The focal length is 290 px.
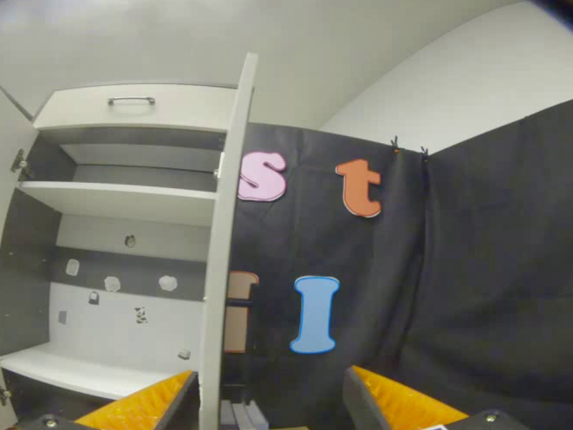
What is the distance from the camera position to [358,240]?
3.862ft

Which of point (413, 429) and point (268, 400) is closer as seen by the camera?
point (413, 429)

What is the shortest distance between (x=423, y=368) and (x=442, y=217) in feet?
2.327

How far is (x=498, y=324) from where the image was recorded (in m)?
0.630

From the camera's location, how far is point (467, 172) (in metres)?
0.985

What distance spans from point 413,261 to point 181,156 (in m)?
1.047

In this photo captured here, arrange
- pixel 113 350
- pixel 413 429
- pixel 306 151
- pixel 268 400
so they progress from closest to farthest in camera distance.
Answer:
pixel 413 429
pixel 113 350
pixel 268 400
pixel 306 151

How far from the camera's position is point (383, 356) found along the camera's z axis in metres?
1.033

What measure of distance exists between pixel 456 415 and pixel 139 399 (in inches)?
5.49

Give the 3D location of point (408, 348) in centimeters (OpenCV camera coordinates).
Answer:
(52.2, 59.7, 94.5)

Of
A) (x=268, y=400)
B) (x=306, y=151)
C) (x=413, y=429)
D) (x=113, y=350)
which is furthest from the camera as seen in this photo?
(x=306, y=151)

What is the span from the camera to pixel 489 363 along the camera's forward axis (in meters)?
0.586

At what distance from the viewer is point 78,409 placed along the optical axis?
41.9cm

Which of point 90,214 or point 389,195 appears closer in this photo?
point 90,214

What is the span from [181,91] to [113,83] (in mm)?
185

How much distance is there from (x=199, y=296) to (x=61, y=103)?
28.41 inches

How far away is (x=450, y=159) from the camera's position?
1101 mm

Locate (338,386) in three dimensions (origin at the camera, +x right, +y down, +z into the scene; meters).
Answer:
(0.243, 0.822, 0.970)

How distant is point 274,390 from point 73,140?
1.208 m

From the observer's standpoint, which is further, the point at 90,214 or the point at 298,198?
the point at 298,198

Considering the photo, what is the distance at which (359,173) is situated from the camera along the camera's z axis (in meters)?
1.271

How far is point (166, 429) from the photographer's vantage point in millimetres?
67

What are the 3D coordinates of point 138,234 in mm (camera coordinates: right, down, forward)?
(-424, 51, 716)
